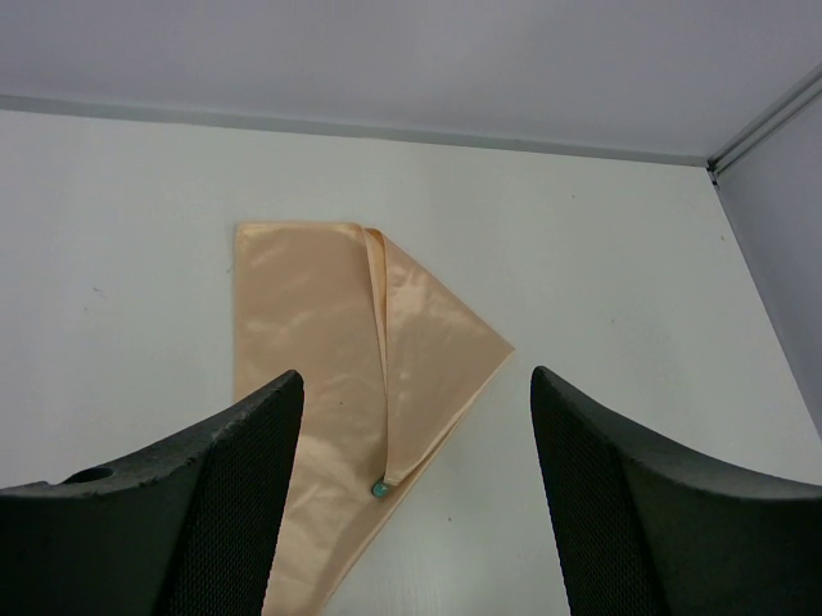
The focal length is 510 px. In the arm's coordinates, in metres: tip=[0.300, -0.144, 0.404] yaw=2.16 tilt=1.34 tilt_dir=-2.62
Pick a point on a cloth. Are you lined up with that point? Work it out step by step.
Cloth: pixel (394, 358)
Spot straight below the gripper: (308, 498)
Offset right in the picture ≈ 0.083 m
Offset up in the picture ≈ 0.151 m
Picture right, in the arm's axes = (cos(yaw), sin(yaw)) = (cos(2.16), sin(2.16)) = (-0.556, 0.831)
Picture up, in the arm's axes = (-sin(yaw), cos(yaw)) = (-0.831, -0.556)
Move = offset right × picture right + offset up × picture up = 0.083 × (-0.556, 0.831) + 0.151 × (-0.831, -0.556) = (-0.172, -0.015) m
Goal = tip + move = (0.300, -0.144) + (-0.172, -0.015) = (0.128, -0.159) m
Distance to move = √((-0.172)² + (-0.015)²) = 0.173 m
Lined up (within 0.02 m)? 0.173 ≥ 0.02, so no
